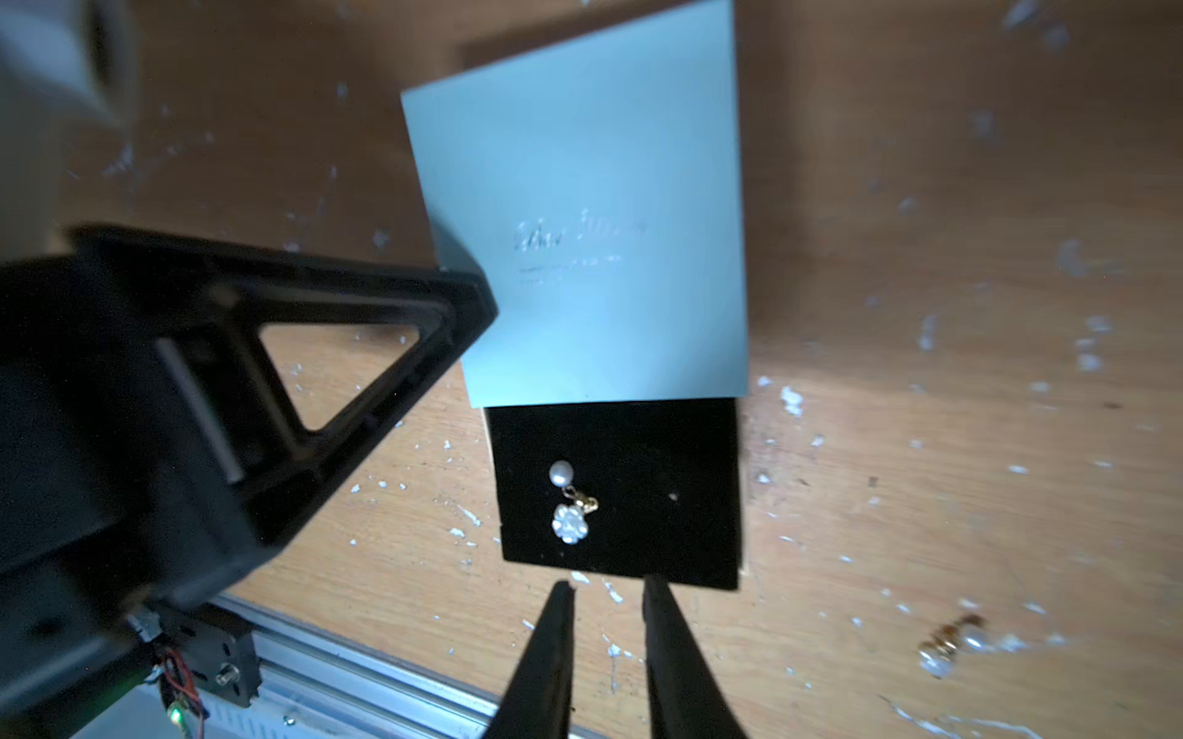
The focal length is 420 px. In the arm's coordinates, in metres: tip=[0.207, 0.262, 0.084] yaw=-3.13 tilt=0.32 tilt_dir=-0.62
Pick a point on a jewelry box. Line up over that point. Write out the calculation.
Jewelry box: at (577, 161)
Where the gripper would land: (644, 498)
Error right in the picture ≈ -0.021 m
Error up in the picture ≈ 0.094 m
Picture right, in the arm's axes = (cos(yaw), sin(yaw)) = (cos(-3.13), sin(-3.13)) = (-1.000, -0.012)
Picture up, in the arm's axes = (-sin(yaw), cos(yaw)) = (0.012, -1.000)
Move = error right × picture right + error up × picture up = -0.021 × (-1.000, -0.012) + 0.094 × (0.012, -1.000) = (0.022, -0.094) m
Target = tip + move = (0.207, 0.262) + (0.022, -0.094) = (0.229, 0.168) m
Distance to move = √(0.022² + (-0.094)²) = 0.097 m
Lined up already (within 0.02 m)? 0.097 ≥ 0.02, so no
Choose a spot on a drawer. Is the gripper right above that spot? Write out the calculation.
Drawer: at (679, 448)
Where the gripper would land: (644, 498)
Error right in the picture ≈ 0.010 m
Error up in the picture ≈ 0.018 m
Picture right, in the arm's axes = (cos(yaw), sin(yaw)) = (cos(-3.13), sin(-3.13)) = (-1.000, -0.012)
Picture up, in the arm's axes = (-sin(yaw), cos(yaw)) = (0.012, -1.000)
Move = error right × picture right + error up × picture up = 0.010 × (-1.000, -0.012) + 0.018 × (0.012, -1.000) = (-0.010, -0.018) m
Target = tip + move = (0.207, 0.262) + (-0.010, -0.018) = (0.197, 0.244) m
Distance to move = √((-0.010)² + (-0.018)²) = 0.021 m
Lined up (within 0.02 m)? 0.021 ≥ 0.02, so no
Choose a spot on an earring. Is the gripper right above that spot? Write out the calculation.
Earring: at (575, 512)
Where the gripper would land: (644, 498)
Error right in the picture ≈ -0.023 m
Error up in the picture ≈ -0.009 m
Picture right, in the arm's axes = (cos(yaw), sin(yaw)) = (cos(-3.13), sin(-3.13)) = (-1.000, -0.012)
Picture up, in the arm's axes = (-sin(yaw), cos(yaw)) = (0.012, -1.000)
Move = error right × picture right + error up × picture up = -0.023 × (-1.000, -0.012) + (-0.009) × (0.012, -1.000) = (0.023, 0.009) m
Target = tip + move = (0.207, 0.262) + (0.023, 0.009) = (0.230, 0.271) m
Distance to move = √(0.023² + 0.009²) = 0.025 m
Lined up (within 0.02 m)? 0.025 ≥ 0.02, so no
